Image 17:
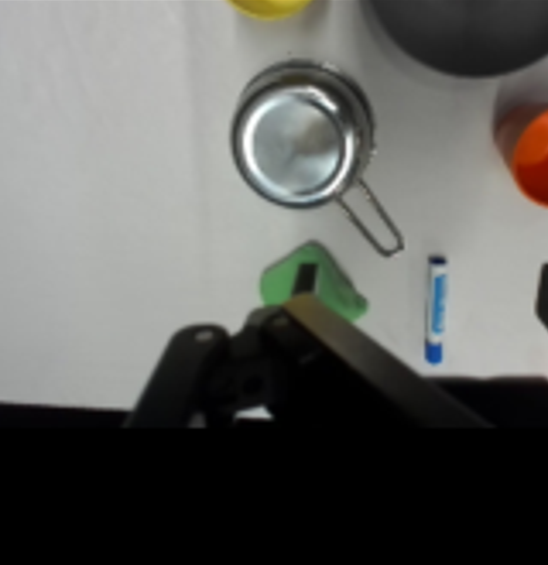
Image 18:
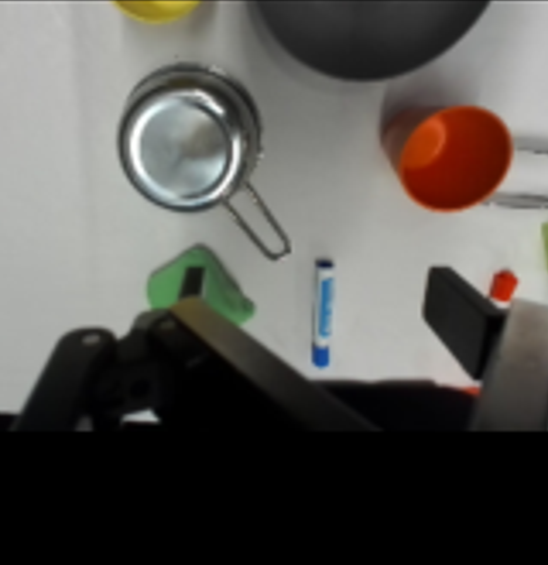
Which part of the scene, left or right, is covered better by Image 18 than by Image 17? right
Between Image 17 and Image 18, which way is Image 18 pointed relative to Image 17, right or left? right
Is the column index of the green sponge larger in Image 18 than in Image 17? no
